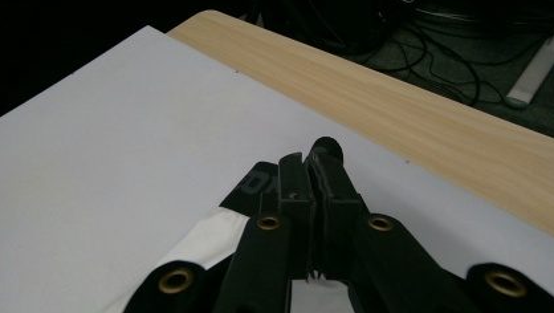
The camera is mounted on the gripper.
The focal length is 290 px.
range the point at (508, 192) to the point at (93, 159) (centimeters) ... 35.6
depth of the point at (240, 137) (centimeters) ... 25.9
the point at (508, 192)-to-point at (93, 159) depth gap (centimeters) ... 6.9
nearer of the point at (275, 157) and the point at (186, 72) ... point at (275, 157)
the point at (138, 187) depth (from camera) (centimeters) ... 24.6
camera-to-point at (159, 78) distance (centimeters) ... 33.7
